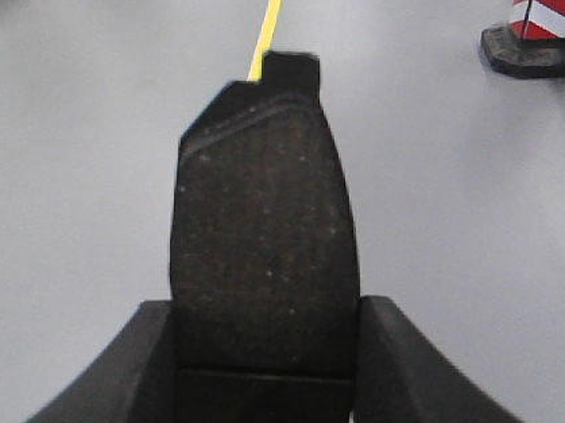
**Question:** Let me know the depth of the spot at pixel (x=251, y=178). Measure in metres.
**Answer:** approximately 0.13 meters

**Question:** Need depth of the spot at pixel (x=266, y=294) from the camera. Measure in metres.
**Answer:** approximately 0.13 meters

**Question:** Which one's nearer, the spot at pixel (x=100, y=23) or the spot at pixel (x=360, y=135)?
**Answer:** the spot at pixel (x=360, y=135)

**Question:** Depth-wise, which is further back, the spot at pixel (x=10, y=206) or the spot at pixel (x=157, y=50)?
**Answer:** the spot at pixel (x=157, y=50)

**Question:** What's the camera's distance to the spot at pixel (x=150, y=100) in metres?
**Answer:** approximately 2.30 meters

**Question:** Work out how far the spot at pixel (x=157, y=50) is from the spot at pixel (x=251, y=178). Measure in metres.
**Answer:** approximately 2.63 meters

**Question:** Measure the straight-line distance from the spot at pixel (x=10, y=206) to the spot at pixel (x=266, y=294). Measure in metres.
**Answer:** approximately 1.91 meters

